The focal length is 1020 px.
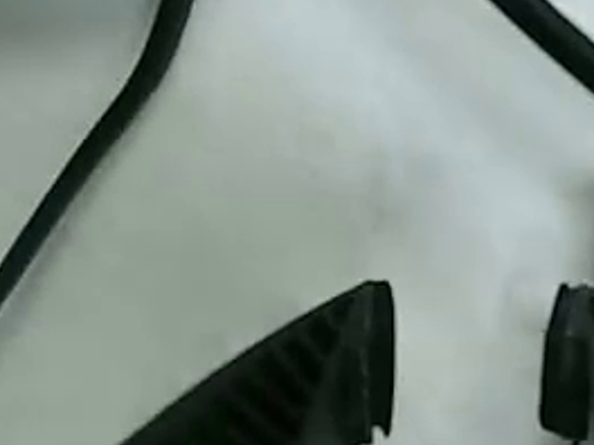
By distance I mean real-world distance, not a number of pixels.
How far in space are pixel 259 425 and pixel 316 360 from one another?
1.4 cm

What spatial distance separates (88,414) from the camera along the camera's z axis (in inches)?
7.08

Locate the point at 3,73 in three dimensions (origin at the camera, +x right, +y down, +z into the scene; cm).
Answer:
(-4.3, -2.2, 15.8)

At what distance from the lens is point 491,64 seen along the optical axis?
0.458 feet

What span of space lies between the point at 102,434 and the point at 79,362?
0.014 m

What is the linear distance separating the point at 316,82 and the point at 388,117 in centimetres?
1.2

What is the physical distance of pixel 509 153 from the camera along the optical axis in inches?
5.68

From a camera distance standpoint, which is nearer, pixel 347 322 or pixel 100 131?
pixel 347 322

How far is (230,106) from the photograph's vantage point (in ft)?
0.496

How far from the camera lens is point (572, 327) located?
0.119 metres

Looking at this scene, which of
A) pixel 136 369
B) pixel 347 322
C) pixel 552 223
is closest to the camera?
pixel 347 322

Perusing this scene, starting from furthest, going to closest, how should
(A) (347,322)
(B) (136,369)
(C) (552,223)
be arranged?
(B) (136,369), (C) (552,223), (A) (347,322)

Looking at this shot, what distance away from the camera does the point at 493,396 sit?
0.161 m

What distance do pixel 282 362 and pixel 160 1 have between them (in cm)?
5.8

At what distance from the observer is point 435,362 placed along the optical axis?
0.161 metres

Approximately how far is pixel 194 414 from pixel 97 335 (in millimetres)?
66

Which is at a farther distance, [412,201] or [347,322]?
[412,201]

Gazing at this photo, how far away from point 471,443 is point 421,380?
0.014 m

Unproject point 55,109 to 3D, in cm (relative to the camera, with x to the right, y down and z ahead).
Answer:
(-3.6, -1.7, 15.8)

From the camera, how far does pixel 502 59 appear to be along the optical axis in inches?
5.47

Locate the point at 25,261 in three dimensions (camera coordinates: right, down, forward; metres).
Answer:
(-0.042, 0.006, 0.168)

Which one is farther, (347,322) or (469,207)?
(469,207)

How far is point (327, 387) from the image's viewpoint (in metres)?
0.116
